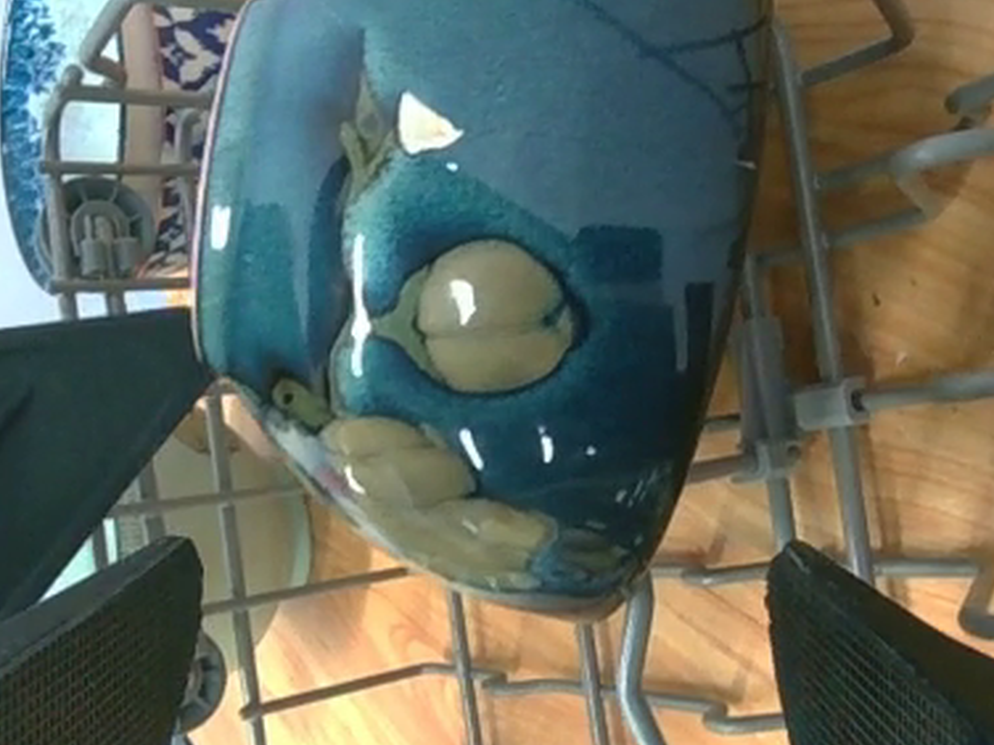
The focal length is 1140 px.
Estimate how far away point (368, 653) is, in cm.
37.5
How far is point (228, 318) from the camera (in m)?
0.151
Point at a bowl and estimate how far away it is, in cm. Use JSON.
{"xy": [500, 236], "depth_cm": 13.1}
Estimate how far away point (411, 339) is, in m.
0.137
